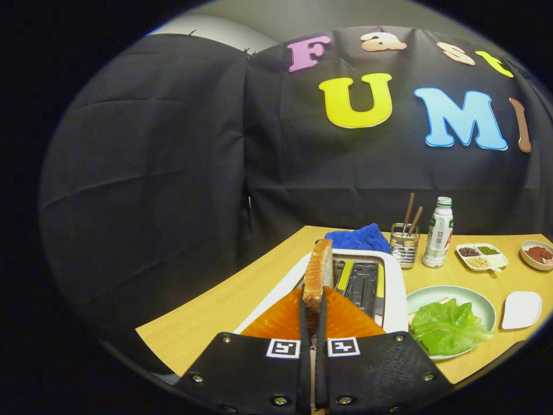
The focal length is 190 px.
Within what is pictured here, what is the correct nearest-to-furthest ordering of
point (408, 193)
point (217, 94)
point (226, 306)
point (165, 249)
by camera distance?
point (226, 306) < point (408, 193) < point (165, 249) < point (217, 94)

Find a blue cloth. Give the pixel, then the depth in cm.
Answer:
(360, 237), 46.8 cm

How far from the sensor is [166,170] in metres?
0.64

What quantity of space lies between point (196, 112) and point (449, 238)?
1044 millimetres

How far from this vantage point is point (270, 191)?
0.90 meters

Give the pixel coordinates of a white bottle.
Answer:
(439, 233)

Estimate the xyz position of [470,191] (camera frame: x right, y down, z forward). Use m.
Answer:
(0.663, -0.078, 0.390)

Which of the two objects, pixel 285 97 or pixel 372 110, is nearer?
pixel 372 110

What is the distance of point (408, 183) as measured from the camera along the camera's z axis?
539 mm

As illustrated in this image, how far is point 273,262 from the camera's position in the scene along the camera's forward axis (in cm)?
52.6

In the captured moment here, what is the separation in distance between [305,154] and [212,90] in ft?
2.01

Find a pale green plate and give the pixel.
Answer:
(479,300)

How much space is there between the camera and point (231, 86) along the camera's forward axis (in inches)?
30.80

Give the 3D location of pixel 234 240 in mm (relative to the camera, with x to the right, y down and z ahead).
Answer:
(-215, 187, 925)

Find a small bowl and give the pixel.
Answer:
(540,255)

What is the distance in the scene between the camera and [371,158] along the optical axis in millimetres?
606

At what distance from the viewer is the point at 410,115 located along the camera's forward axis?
1.559ft

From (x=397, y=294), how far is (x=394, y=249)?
33.6 cm

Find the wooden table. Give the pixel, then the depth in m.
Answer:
(211, 317), 0.308 m

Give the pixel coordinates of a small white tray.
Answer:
(521,309)

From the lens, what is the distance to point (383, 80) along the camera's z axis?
492 mm

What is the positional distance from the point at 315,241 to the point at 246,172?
1.817ft

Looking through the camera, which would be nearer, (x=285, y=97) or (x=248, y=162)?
(x=285, y=97)
